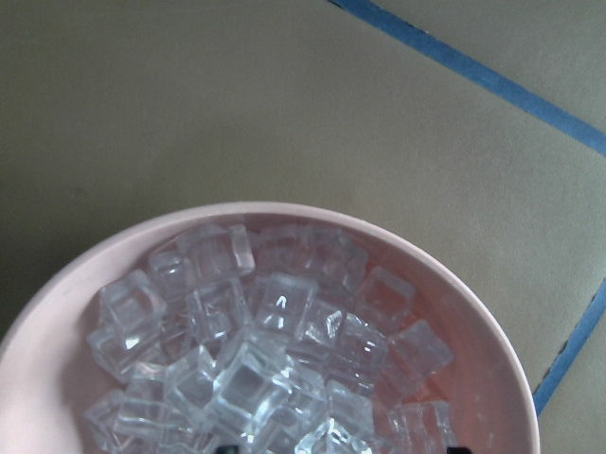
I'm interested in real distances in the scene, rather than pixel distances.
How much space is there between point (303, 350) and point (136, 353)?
74 millimetres

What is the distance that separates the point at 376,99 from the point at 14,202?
0.206 meters

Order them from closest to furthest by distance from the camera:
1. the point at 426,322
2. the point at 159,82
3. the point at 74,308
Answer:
the point at 74,308, the point at 426,322, the point at 159,82

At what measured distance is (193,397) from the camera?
0.186 m

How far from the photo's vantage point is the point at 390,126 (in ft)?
0.783

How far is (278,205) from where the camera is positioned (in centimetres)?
14.2

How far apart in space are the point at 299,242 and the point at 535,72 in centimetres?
16.5

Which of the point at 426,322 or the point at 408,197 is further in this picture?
the point at 408,197

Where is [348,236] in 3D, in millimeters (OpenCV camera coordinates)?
(18, 5, 174)

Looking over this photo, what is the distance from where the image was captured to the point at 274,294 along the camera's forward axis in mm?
187

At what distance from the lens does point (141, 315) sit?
0.189m

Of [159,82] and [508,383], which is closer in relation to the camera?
[508,383]

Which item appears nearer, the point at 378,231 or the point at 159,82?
the point at 378,231

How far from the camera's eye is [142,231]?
14.3 cm

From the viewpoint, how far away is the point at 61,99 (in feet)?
0.765

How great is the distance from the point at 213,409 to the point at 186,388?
0.015 metres

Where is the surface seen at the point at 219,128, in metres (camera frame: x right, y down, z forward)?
(-0.046, -0.053, 0.237)

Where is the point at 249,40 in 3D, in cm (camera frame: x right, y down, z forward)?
(-2.9, -9.8, 23.1)

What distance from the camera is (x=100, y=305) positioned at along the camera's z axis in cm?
18.8

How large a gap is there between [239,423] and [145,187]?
5.27 inches

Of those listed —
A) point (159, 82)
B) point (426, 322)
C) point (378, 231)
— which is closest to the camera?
point (378, 231)

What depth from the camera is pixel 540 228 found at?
0.812 ft

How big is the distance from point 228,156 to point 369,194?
8.0 cm
